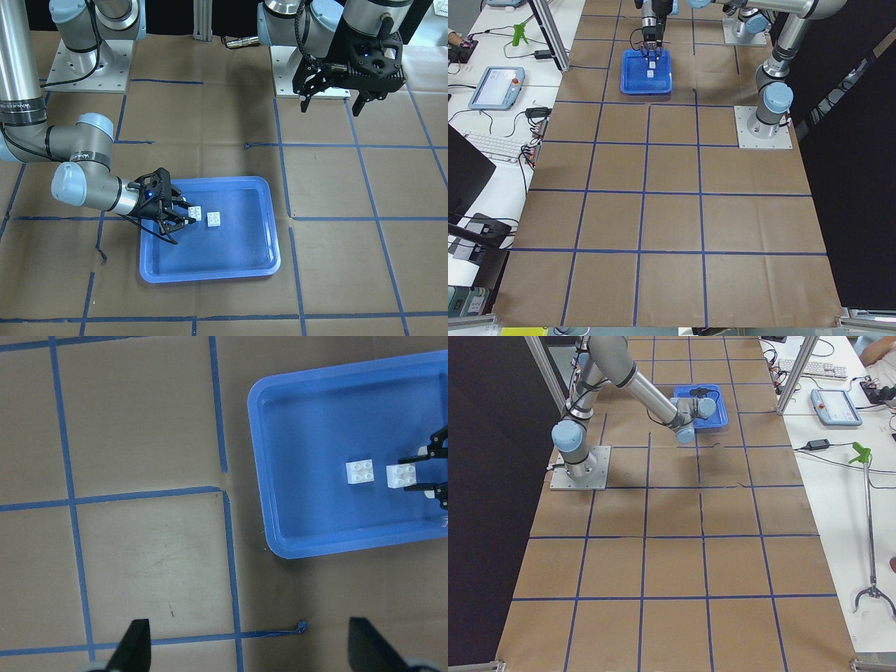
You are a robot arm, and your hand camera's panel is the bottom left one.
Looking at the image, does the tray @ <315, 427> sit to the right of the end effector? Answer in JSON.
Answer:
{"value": true}
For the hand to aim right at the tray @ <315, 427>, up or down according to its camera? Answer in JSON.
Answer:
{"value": "up"}
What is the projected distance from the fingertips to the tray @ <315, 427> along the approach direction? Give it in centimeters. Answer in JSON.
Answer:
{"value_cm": 35.1}
